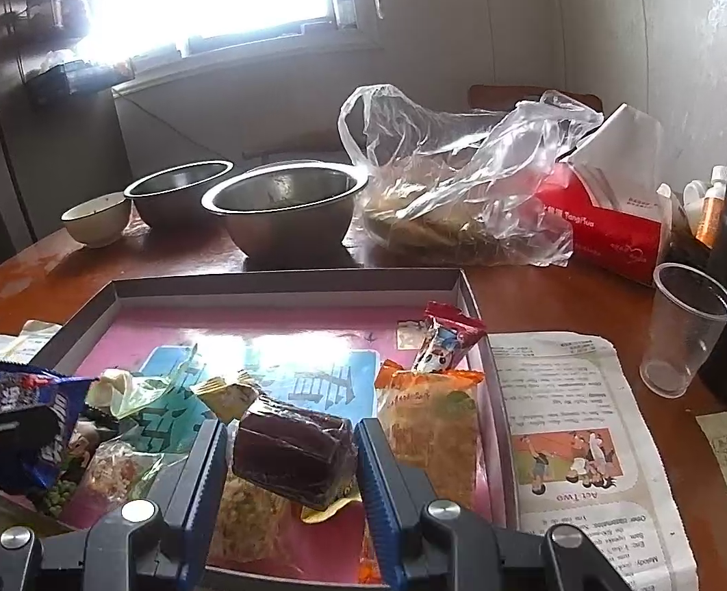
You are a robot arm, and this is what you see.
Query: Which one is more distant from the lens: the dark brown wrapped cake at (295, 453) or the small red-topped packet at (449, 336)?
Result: small red-topped packet
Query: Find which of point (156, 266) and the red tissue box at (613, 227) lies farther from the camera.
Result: point (156, 266)
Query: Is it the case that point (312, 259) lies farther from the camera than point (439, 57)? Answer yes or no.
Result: No.
